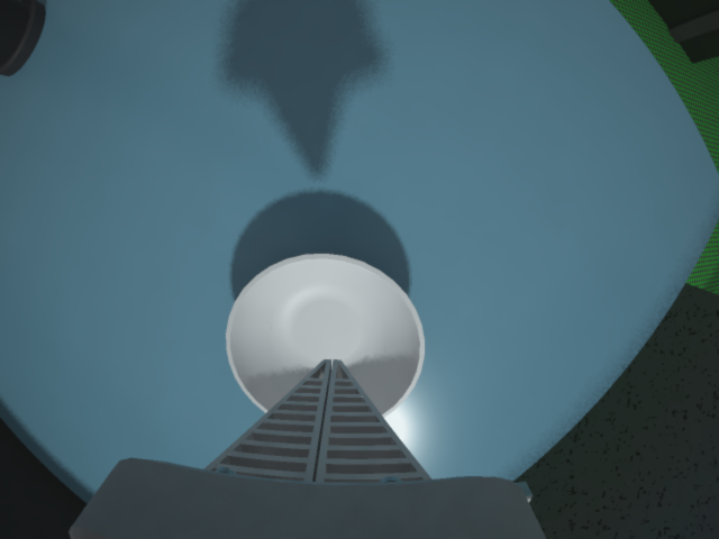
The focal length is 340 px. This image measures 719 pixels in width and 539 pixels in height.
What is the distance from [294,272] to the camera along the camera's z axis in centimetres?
21.8

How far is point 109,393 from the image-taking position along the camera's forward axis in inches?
10.21

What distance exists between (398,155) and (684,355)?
22.88 inches

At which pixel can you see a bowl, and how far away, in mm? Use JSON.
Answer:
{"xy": [325, 326], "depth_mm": 242}

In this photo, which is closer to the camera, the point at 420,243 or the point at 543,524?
the point at 420,243

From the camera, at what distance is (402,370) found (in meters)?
0.226

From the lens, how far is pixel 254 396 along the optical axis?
21.5 centimetres

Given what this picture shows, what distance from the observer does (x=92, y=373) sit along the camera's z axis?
0.836 ft

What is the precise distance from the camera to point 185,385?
256 mm

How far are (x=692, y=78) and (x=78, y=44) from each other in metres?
2.029

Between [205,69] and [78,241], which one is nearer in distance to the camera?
[205,69]

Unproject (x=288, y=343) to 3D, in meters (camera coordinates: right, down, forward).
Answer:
(-0.052, 0.054, 0.244)

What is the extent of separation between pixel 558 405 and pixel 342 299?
9.08 inches

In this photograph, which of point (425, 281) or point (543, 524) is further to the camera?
point (543, 524)

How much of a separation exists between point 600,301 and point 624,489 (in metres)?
0.362

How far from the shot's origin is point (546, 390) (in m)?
0.264

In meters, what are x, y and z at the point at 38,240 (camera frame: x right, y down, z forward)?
(-0.308, -0.027, 0.226)

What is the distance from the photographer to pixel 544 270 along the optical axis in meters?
0.240
